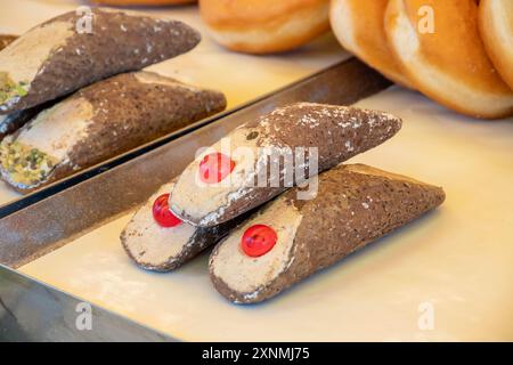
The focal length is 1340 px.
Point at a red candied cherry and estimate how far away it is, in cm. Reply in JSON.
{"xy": [258, 240], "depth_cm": 69.2}
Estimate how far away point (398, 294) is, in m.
0.702
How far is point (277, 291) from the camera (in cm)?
68.9
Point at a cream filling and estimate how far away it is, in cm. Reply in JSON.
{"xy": [263, 265], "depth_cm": 68.6}
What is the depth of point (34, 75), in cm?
81.3
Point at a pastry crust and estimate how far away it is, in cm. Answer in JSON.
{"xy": [318, 228], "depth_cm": 70.0}
